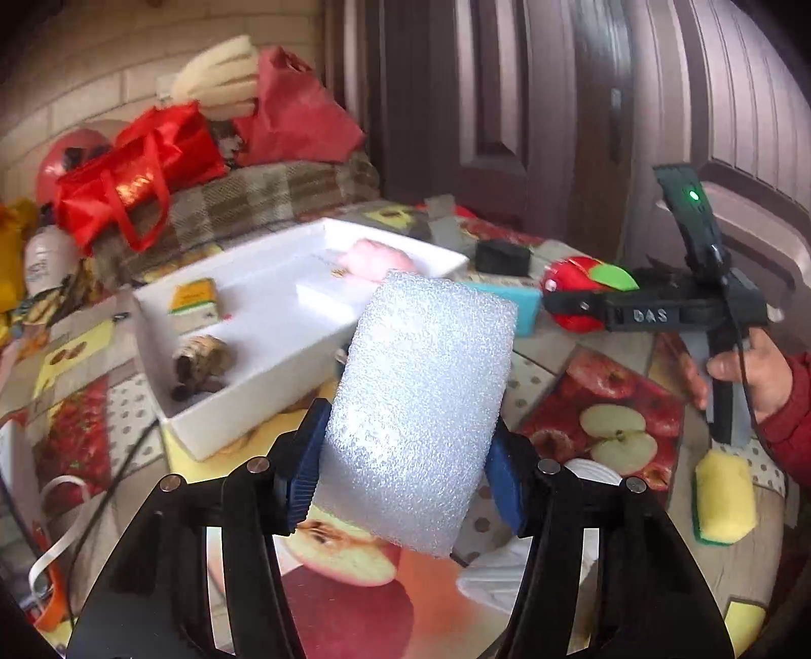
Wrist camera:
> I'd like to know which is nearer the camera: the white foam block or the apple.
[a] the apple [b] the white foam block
b
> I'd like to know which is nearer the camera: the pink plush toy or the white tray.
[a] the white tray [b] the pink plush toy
a
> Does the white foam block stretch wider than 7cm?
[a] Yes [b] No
b
